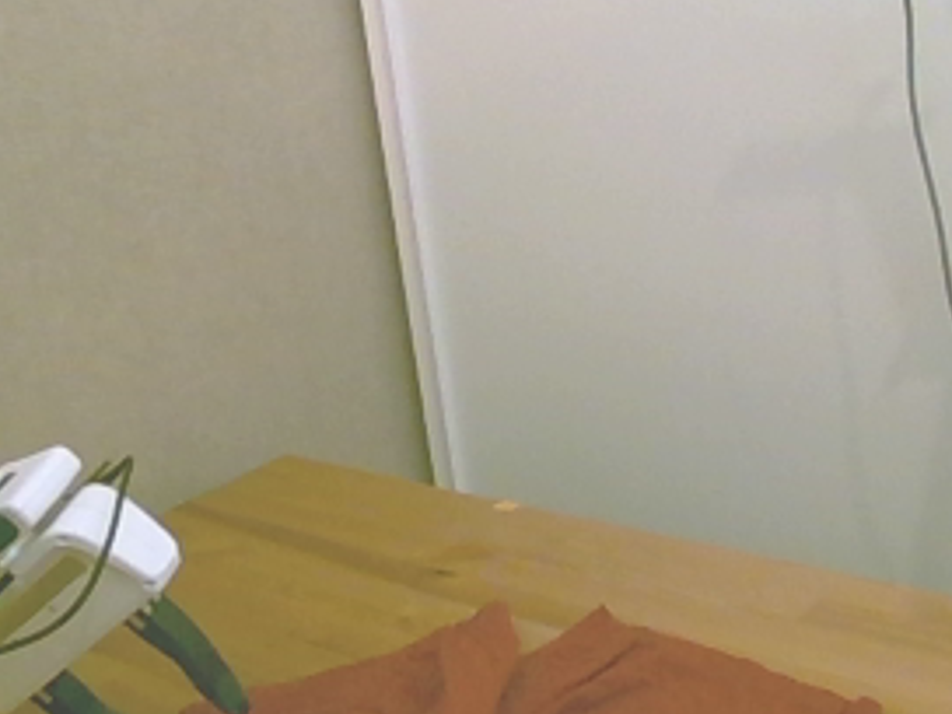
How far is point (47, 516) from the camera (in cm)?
80.6
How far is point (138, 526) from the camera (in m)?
0.820
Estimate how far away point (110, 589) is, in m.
0.819
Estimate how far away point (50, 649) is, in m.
0.856
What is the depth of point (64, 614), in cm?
83.8
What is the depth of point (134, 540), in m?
0.812
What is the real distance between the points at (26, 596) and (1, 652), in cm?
5.4
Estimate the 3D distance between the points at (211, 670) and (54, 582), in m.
0.111
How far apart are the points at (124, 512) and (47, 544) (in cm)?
4.7
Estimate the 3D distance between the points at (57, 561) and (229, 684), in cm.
13.4
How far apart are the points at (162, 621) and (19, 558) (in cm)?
9.4
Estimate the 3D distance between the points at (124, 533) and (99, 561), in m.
0.022
